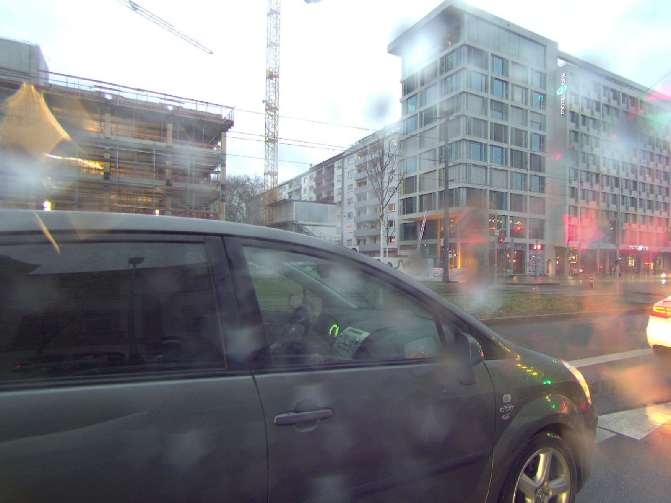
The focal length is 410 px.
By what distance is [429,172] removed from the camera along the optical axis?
60.1 metres

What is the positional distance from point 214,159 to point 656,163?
78888 mm

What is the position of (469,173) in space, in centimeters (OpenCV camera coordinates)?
(1826, -1018, 5534)

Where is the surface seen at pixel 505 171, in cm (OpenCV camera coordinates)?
(2458, -1110, 5857)

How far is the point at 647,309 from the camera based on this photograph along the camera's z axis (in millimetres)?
5537

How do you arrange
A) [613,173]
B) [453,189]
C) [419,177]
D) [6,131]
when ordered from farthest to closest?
[613,173]
[419,177]
[453,189]
[6,131]

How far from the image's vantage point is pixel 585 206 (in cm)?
6501

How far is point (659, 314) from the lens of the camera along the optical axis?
5436 millimetres

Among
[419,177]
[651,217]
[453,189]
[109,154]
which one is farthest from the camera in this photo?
[651,217]

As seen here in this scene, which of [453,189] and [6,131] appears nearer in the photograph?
[6,131]

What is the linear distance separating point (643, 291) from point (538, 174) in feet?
210

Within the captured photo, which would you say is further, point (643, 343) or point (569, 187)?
point (569, 187)

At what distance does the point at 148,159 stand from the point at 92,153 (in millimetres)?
5351

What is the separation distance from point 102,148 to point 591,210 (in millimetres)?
69198

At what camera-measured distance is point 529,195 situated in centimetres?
6119

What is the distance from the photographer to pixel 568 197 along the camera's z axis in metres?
62.3

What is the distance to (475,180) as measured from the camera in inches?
2205

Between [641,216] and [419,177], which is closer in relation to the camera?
[419,177]

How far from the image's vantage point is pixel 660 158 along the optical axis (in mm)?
75771

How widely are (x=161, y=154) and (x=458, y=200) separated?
120 ft

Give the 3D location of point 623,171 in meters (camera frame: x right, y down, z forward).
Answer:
(49.81, -13.32, 69.54)

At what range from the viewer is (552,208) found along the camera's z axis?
63050mm

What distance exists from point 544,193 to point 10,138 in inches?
2586
